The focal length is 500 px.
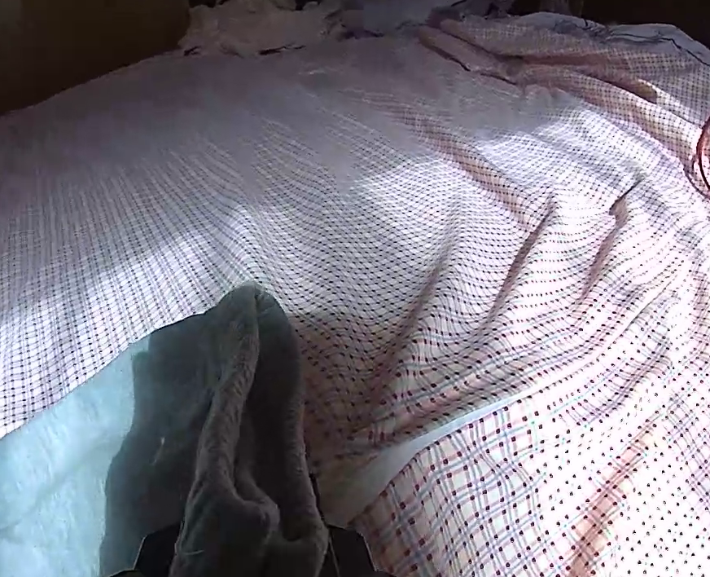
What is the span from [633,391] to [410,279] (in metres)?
0.156

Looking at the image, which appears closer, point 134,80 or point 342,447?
point 342,447

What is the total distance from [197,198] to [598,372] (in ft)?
1.224

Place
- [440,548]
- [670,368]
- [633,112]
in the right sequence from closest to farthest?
[440,548] < [670,368] < [633,112]

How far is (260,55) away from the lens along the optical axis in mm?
1167

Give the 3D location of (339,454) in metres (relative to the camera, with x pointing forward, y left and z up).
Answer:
(0.225, 0.006, -0.076)

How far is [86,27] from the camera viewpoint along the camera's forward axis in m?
2.246

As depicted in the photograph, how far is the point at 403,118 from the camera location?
59.2 centimetres

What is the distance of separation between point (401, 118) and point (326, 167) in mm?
162

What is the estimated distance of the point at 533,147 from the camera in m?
0.502

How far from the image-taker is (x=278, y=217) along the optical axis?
412 mm

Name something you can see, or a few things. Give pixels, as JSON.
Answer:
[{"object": "pants", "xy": [248, 433]}]

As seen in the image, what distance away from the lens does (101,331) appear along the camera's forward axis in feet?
1.018

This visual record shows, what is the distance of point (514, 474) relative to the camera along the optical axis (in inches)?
8.36

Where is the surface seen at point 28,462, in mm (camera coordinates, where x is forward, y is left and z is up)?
(204, 164, -85)

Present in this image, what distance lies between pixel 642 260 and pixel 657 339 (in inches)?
3.41

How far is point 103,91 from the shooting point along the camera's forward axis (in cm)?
107.3

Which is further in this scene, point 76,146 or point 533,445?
point 76,146
